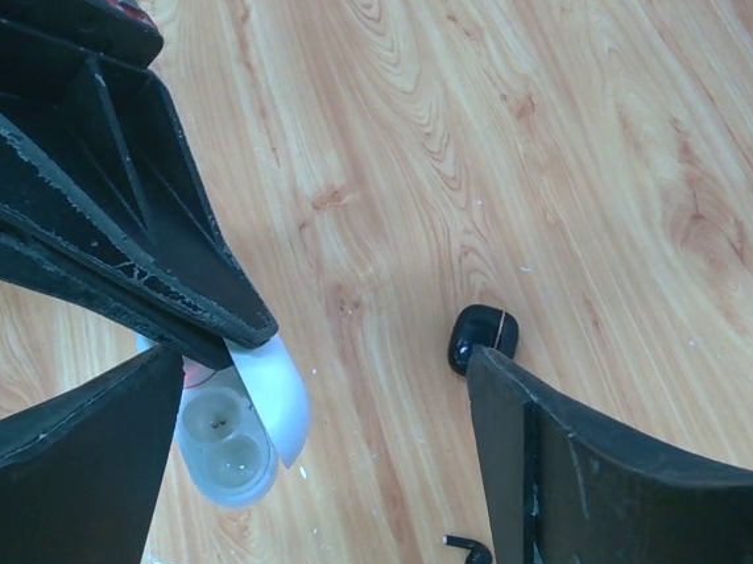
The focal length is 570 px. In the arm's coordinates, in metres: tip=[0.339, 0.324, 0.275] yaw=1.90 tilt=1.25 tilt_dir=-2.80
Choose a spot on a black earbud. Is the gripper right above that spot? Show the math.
Black earbud: at (478, 562)
Where the gripper would land: (348, 453)
Offset right in the picture ≈ 0.081 m
Offset up in the picture ≈ -0.068 m
Picture right, in the arm's axes = (cos(yaw), sin(yaw)) = (cos(1.90), sin(1.90)) = (-0.323, 0.946)
Picture up, in the arm's axes = (-sin(yaw), cos(yaw)) = (-0.946, -0.323)
Move = offset right * picture right + offset up * picture up = 0.081 * (-0.323, 0.946) + (-0.068) * (-0.946, -0.323) = (0.038, 0.099) m
Goal = tip + move = (0.339, 0.324) + (0.038, 0.099) = (0.377, 0.423) m
Length of the move = sqrt(0.038^2 + 0.099^2) = 0.106 m
Lined up (within 0.02 m)? 0.106 >= 0.02, so no
